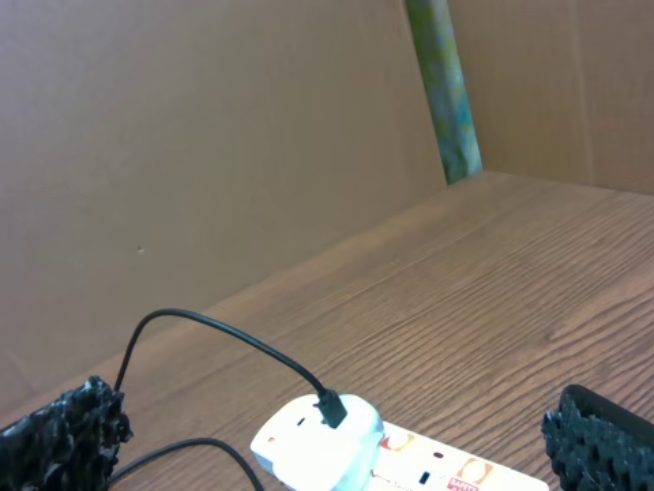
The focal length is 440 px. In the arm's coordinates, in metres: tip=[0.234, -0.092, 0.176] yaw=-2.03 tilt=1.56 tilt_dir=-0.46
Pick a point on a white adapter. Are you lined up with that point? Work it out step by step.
White adapter: pixel (322, 457)
Spot straight below the gripper: below the image
Gap right in the image: about -0.062 m
Gap up in the image: about 0.111 m
Image right, in the arm's axes = (cos(yaw), sin(yaw)) = (cos(-2.03), sin(-2.03)) = (-0.443, -0.896)
Image up, in the arm's axes = (-sin(yaw), cos(yaw)) = (0.896, -0.443)
Move = gap right * image right + gap up * image up = -0.062 * (-0.443, -0.896) + 0.111 * (0.896, -0.443) = (0.127, 0.006) m
Goal = tip + move = (0.234, -0.092) + (0.127, 0.006) = (0.361, -0.086) m
Length of the move = sqrt(0.127^2 + 0.006^2) = 0.127 m
Lined up (within 0.02 m)? 0.127 >= 0.02, so no
